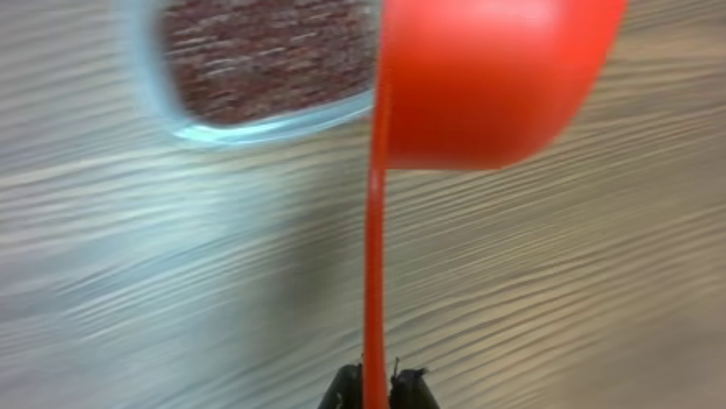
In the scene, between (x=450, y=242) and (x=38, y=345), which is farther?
(x=450, y=242)

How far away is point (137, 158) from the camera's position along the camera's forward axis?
0.36 meters

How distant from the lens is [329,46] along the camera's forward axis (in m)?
0.36

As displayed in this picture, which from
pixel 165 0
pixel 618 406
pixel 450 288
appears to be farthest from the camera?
pixel 618 406

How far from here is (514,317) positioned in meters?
0.42

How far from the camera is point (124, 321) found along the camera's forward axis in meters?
0.36

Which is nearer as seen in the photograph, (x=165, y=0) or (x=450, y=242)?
(x=165, y=0)

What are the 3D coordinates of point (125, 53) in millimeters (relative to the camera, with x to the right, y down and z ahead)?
(-158, -101, 362)

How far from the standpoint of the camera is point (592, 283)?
0.44 m

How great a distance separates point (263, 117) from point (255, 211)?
0.07 metres

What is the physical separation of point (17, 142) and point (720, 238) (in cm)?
56.3

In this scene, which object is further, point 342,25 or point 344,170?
point 344,170

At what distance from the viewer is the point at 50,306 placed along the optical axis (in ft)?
1.15

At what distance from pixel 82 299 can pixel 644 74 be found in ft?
1.55

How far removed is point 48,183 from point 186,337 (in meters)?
0.13

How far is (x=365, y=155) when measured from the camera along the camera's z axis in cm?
39.7

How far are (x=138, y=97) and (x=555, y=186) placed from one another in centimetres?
32.1

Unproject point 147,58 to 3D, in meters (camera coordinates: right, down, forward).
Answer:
(-0.118, -0.081, 0.298)

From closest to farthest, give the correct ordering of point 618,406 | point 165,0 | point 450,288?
1. point 165,0
2. point 450,288
3. point 618,406

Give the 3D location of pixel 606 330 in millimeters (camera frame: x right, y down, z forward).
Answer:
(207, 107, 440)

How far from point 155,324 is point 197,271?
0.144 ft

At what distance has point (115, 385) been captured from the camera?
1.179ft

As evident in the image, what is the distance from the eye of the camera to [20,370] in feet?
1.14
